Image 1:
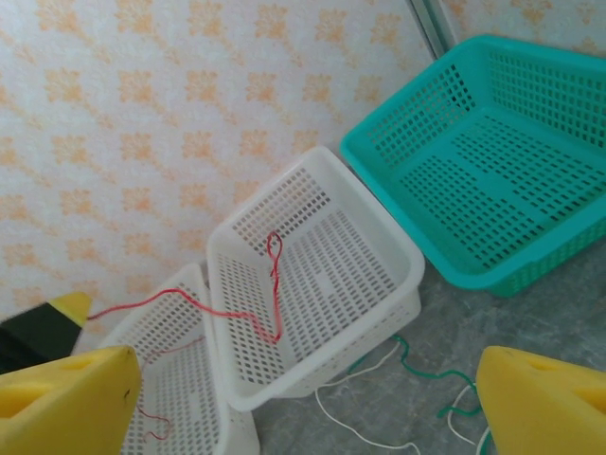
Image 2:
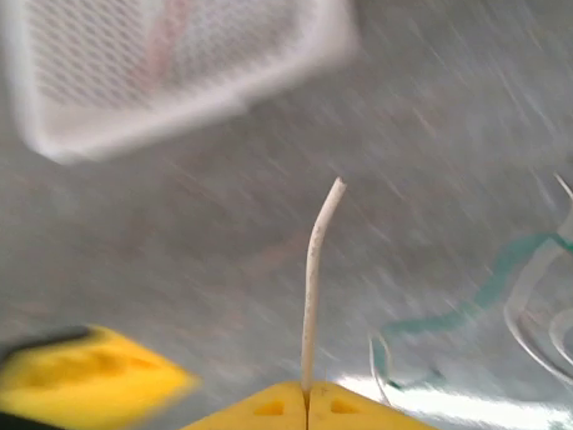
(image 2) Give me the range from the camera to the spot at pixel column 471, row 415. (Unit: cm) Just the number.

29.4

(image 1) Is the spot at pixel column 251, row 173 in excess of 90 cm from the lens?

no

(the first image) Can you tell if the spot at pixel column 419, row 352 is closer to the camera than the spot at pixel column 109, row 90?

yes

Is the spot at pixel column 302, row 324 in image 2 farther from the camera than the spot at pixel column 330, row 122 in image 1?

no

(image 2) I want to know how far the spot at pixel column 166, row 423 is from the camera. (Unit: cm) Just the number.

45.5

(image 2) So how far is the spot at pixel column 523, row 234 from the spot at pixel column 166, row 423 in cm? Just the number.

35.8

